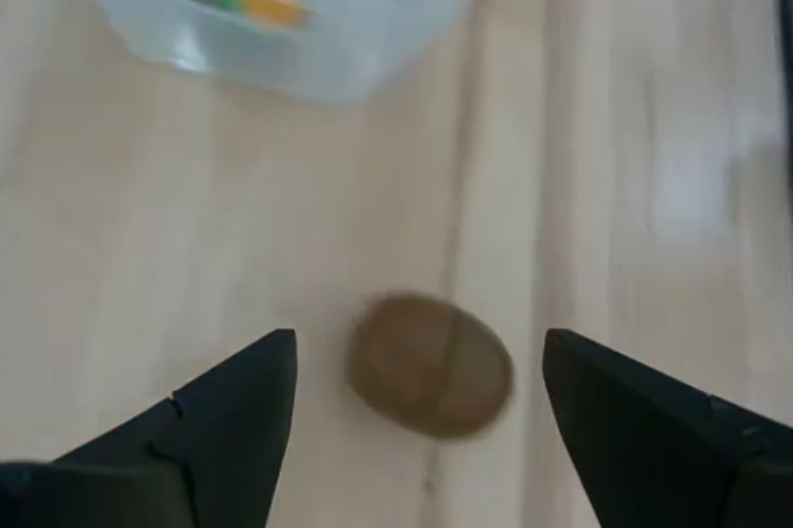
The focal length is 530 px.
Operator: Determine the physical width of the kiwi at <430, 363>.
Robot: ~6.8 cm
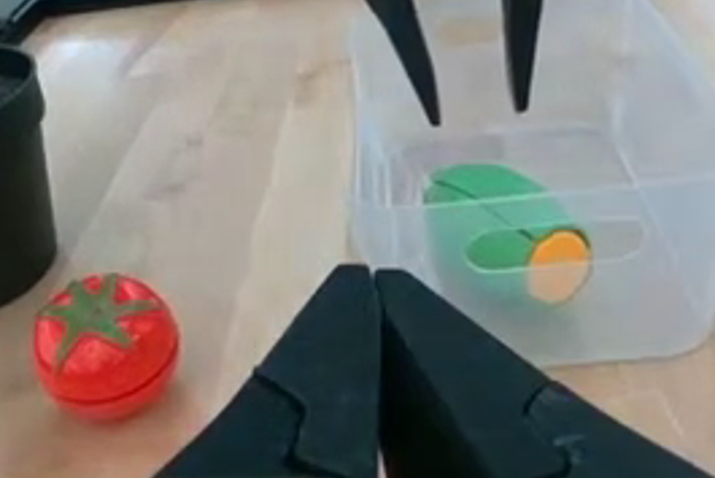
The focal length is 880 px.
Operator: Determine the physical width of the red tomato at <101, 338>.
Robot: ~5.4 cm
